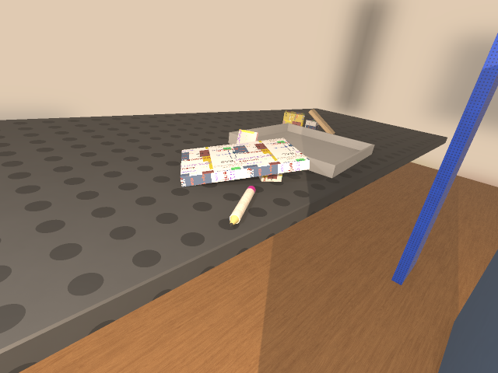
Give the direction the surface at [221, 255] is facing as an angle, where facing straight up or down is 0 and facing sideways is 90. 90 deg
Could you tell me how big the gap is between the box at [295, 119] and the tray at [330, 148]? 1.9 in
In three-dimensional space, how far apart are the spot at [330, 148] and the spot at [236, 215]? 20.6 in
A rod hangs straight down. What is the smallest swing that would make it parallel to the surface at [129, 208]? 90 deg
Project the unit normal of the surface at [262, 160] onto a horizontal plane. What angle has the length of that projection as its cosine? 79 deg
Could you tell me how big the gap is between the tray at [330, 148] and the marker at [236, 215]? 7.7 in
